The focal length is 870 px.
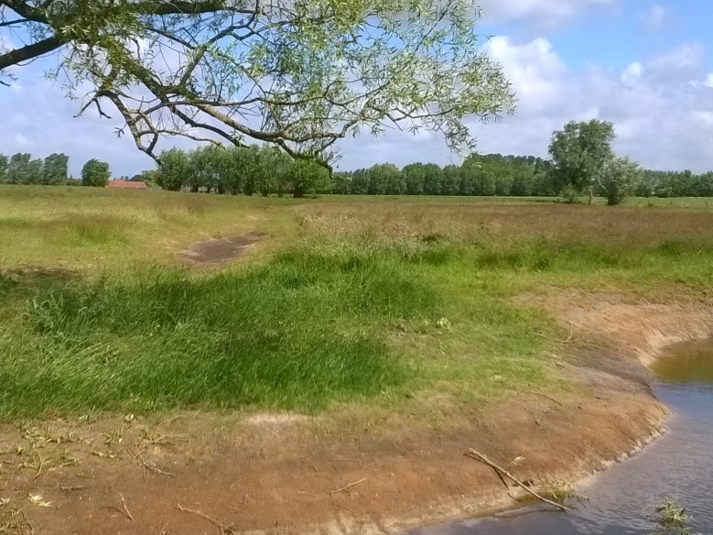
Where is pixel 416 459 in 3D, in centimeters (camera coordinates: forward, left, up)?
(774, -54, -172)

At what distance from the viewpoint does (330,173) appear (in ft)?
36.8

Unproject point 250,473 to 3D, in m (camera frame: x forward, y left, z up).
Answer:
(7.04, 0.87, -1.69)

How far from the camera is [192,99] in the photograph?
10.2m

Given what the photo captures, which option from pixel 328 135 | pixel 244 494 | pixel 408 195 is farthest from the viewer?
pixel 408 195

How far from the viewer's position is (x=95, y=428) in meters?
7.24

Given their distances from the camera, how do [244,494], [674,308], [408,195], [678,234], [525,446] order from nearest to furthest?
[244,494] < [525,446] < [674,308] < [678,234] < [408,195]

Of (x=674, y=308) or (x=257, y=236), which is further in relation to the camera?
(x=257, y=236)

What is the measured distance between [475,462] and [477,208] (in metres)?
38.9

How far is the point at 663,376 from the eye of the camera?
13306 mm

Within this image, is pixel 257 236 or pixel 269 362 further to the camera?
pixel 257 236

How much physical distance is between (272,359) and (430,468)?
219cm

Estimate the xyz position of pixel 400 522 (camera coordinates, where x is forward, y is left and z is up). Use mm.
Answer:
(6997, -357, -2073)

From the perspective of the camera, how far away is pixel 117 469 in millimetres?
6770

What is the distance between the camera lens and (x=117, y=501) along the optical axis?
641 cm

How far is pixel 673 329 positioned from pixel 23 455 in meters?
13.2

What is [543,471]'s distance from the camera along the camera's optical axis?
810 centimetres

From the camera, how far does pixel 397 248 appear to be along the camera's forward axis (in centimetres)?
1990

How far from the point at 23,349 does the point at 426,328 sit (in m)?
5.63

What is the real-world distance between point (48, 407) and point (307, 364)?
9.07 feet

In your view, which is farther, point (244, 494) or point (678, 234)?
point (678, 234)

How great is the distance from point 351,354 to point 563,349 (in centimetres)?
407

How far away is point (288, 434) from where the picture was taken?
7.76m
